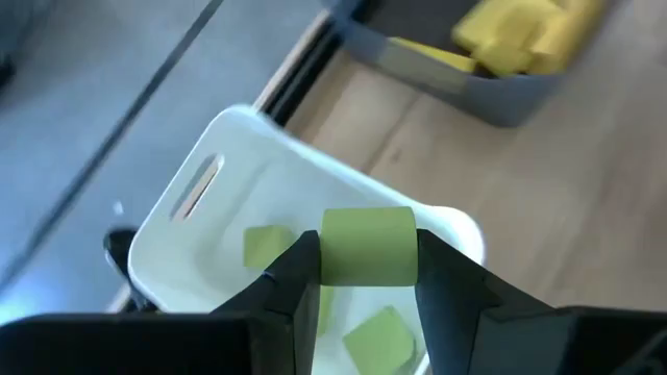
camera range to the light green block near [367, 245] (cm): 9.5
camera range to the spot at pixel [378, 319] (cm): 19.0
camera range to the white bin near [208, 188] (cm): 26.2
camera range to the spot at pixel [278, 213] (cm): 28.7
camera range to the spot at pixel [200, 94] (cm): 138.1
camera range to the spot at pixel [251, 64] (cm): 135.3
